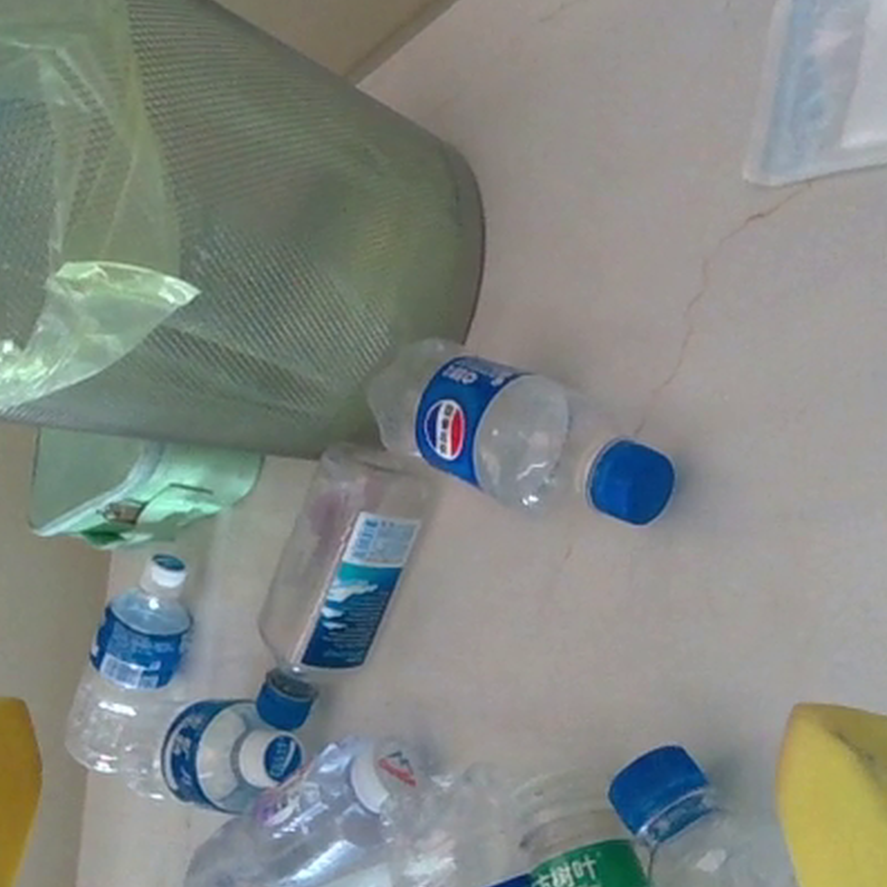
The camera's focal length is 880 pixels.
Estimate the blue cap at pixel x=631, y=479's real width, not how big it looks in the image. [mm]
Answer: Close to 32 mm.
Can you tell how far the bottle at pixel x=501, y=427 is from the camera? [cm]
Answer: I'd estimate 36.1 cm.
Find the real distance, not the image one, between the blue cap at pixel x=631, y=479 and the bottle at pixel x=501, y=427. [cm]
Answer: About 5.9 cm apart.
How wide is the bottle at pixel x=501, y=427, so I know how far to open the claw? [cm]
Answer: It measures about 5.5 cm.
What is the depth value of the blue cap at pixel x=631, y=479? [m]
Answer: Roughly 0.327 m.
